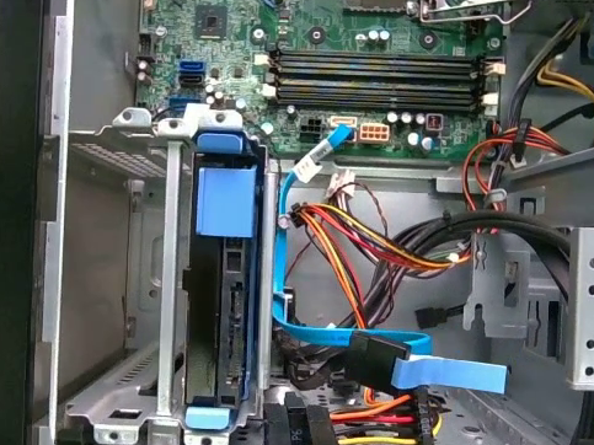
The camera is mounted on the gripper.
Between the grey drive cage at (112, 307) and the disk at (235, 320), which is at greater depth?
=> grey drive cage
Depth comparison between the point at (586, 26) and the point at (91, 192): which is farther?
=> point at (586, 26)
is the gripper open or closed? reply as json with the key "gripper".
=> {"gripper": "not visible"}
I'm wondering how far the disk at (235, 320) is from the grey drive cage at (112, 307). (in millimeters) Number only.
=> 140
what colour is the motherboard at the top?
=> the motherboard is green.
Distance of the point at (272, 139) relative to the point at (214, 21)? (in millimeters) Number only.
=> 89
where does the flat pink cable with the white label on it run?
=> the flat cable with the white label is actually blue, not pink, and it runs from near the motherboard down beside the drive cage.
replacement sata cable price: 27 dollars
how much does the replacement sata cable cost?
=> 27 dollars
